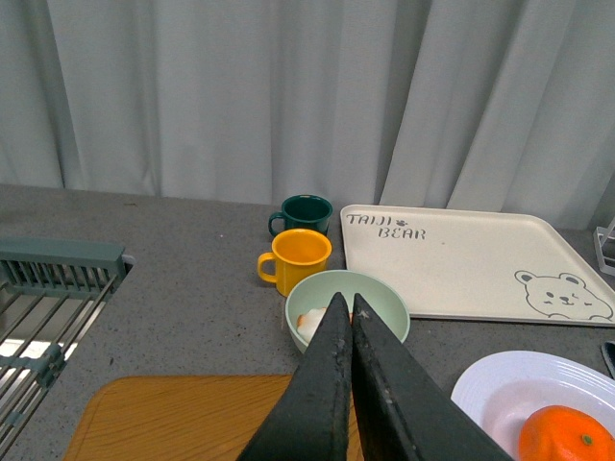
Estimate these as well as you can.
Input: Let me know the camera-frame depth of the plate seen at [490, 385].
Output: 38.4 cm.
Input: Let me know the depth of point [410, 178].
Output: 66.4 cm.
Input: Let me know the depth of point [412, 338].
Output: 46.7 cm.
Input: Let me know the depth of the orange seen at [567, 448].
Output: 29.9 cm.
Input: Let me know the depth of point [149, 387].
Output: 37.3 cm.
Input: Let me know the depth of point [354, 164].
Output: 65.7 cm.
